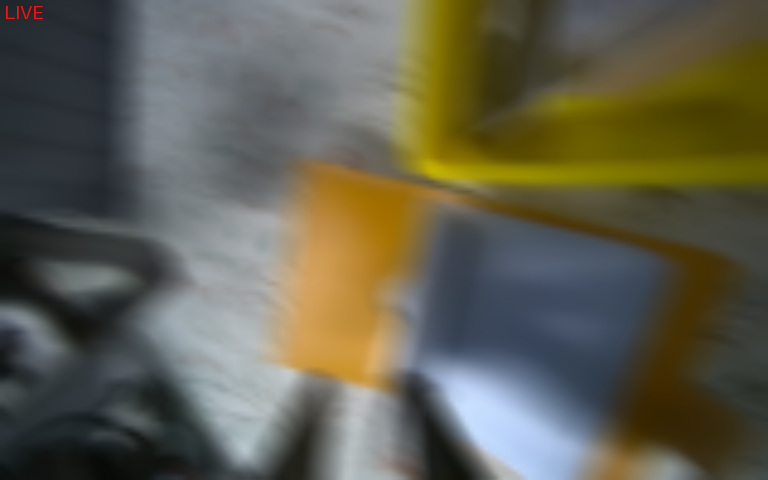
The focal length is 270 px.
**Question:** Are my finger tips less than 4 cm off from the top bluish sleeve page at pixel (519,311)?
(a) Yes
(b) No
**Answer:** b

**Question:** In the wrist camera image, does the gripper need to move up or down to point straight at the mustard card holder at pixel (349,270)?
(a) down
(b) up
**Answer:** b

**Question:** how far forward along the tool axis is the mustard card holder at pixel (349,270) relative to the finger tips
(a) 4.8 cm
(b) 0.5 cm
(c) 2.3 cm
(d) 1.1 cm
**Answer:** a

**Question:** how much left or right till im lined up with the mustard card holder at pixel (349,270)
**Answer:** 0.9 cm left.

